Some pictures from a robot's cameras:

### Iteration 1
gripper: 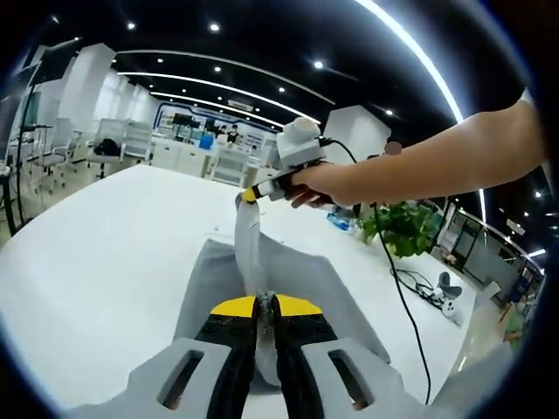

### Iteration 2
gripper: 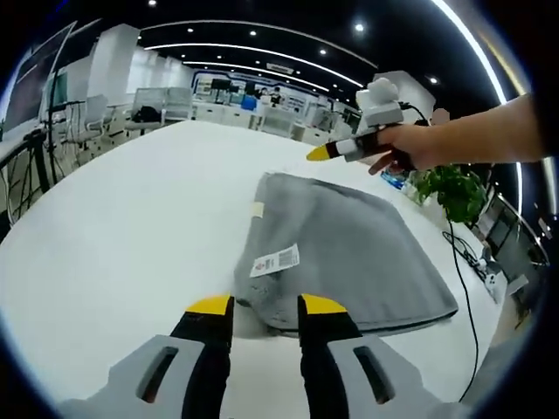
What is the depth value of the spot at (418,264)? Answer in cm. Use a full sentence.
In this image, the depth of the spot at (418,264) is roughly 27.2cm.

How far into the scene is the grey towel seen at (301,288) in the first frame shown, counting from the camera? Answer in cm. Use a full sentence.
The grey towel seen at (301,288) in the first frame shown lies at roughly 37.0cm from the camera.

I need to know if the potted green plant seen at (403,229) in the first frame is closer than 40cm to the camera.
no

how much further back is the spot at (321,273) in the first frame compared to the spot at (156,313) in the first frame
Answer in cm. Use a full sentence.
The extra depth of the spot at (321,273) in the first frame over the spot at (156,313) in the first frame is 26.6cm.

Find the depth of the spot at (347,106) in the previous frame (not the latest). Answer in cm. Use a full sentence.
Seen from the camera, the spot at (347,106) in the previous frame (not the latest) lies at a depth of 336.9cm.

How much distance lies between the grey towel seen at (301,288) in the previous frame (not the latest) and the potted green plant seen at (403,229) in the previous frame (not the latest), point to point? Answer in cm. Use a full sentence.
In the real scene, the grey towel seen at (301,288) in the previous frame (not the latest) and the potted green plant seen at (403,229) in the previous frame (not the latest) are separated by 55.5cm, point to point.

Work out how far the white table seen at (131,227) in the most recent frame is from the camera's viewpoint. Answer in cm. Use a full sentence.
The distance between the lens and the white table seen at (131,227) in the most recent frame is 17.8cm.

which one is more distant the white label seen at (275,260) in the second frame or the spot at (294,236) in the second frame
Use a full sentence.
Given the white label seen at (275,260) in the second frame and the spot at (294,236) in the second frame, the farther one from the lens is the spot at (294,236) in the second frame.

